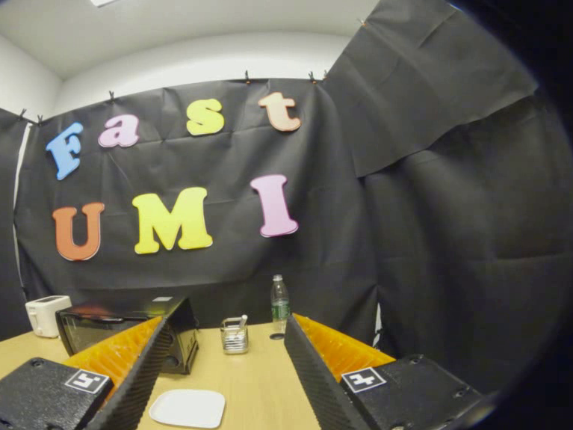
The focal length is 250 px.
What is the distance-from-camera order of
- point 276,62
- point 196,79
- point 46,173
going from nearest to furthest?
point 46,173 → point 196,79 → point 276,62

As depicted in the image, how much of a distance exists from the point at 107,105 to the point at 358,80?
4.867ft

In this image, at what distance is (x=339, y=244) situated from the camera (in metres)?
1.055

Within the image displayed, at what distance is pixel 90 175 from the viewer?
937mm

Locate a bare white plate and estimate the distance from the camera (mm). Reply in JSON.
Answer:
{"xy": [188, 407], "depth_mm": 283}

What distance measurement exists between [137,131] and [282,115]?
2.652 ft

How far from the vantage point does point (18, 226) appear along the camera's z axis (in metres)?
0.698

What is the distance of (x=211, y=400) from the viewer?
0.323 meters

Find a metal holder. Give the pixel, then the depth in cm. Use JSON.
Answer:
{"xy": [235, 338], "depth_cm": 60.3}

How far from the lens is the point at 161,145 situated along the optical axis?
3.539 feet

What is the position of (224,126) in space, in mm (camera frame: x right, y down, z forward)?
(-303, -541, 1169)

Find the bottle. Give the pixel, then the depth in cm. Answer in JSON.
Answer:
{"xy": [278, 302], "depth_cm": 76.4}

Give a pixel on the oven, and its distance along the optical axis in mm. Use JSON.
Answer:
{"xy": [116, 325], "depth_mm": 389}

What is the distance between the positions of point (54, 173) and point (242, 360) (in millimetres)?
1461

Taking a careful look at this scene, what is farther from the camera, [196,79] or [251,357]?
[196,79]

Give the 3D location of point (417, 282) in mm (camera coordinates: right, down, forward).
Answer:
(517, 269, 790)

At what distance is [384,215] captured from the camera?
0.979 metres

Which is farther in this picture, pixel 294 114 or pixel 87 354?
pixel 294 114

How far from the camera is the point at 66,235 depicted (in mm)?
817

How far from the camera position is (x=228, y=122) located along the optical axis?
3.869 ft

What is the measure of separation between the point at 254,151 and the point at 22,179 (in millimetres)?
1455
